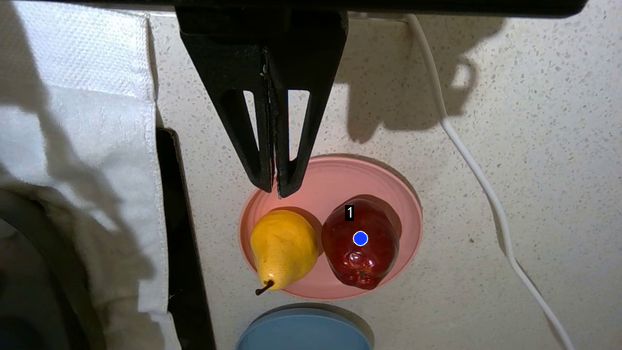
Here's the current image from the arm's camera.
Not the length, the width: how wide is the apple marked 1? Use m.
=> 0.073 m
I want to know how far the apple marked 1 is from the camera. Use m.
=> 0.272 m
